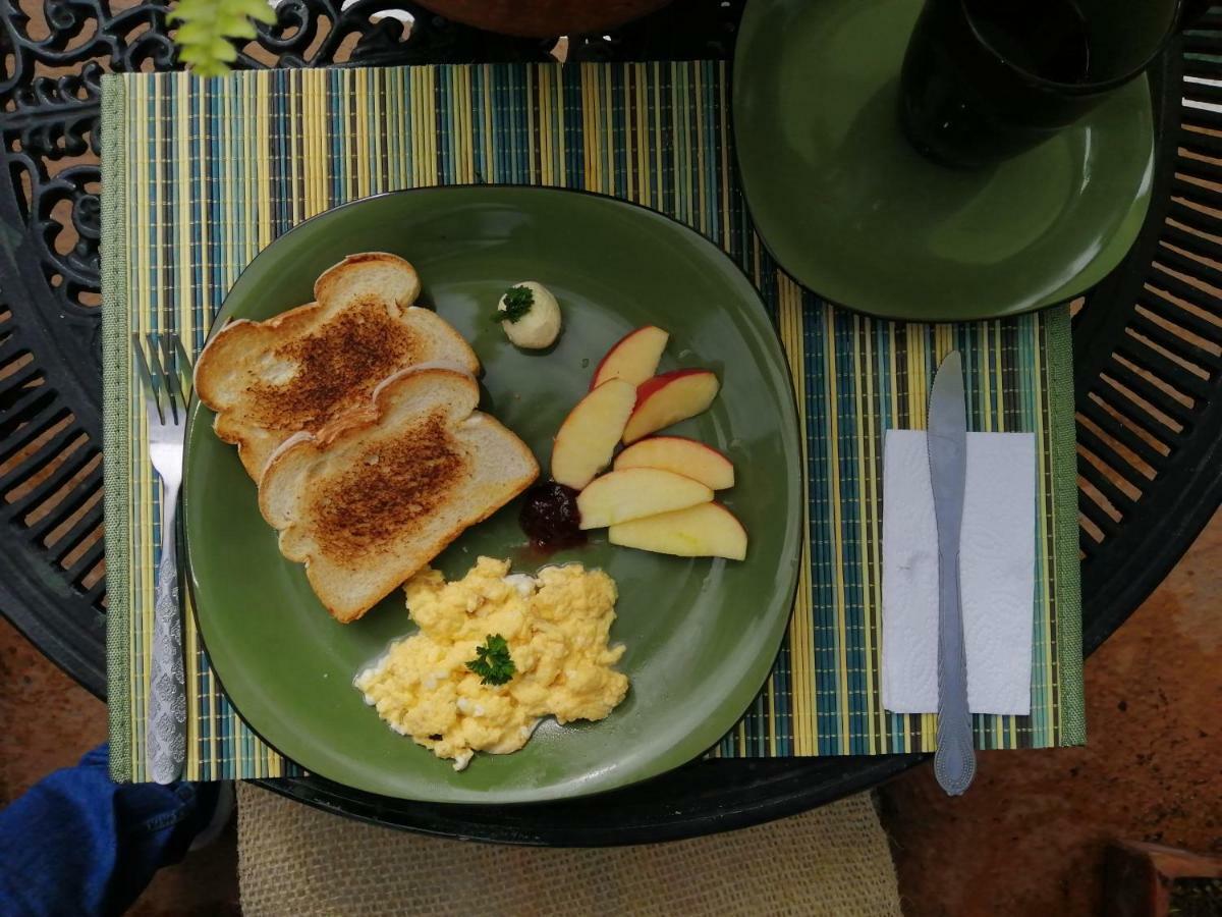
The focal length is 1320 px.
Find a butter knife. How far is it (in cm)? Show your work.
Position in the image: (948, 579)
Endpoints: (948, 355), (952, 795)
Span in pixels = √((952 − 948)² + (795 − 355)²) = 440 px
Real span ≈ 20.1 cm
Depth = focal length × real span ÷ span in pixels = 1320 × 20.1 ÷ 440 = 60.3 cm
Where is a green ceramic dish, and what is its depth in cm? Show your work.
Position in the image: (658, 603)
Endpoints: (335, 778), (686, 231)
Span in pixels = √((686 − 335)² + (778 − 231)²) = 650 px
Real span ≈ 29.2 cm
Depth = focal length × real span ÷ span in pixels = 1320 × 29.2 ÷ 650 = 59.3 cm
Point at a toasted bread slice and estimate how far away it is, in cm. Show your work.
Position in the image: (320, 355)
Endpoints: (215, 411), (418, 293)
Span in pixels = √((418 − 215)² + (411 − 293)²) = 235 px
Real span ≈ 10.5 cm
Depth = focal length × real span ÷ span in pixels = 1320 × 10.5 ÷ 235 = 59.0 cm
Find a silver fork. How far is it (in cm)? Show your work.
Position in the image: (165, 595)
Endpoints: (165, 335), (169, 783)
Span in pixels = √((169 − 165)² + (783 − 335)²) = 448 px
Real span ≈ 20.5 cm
Depth = focal length × real span ÷ span in pixels = 1320 × 20.5 ÷ 448 = 60.4 cm
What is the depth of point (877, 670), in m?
0.61
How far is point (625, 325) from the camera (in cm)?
60.9
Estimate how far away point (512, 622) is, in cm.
58.3
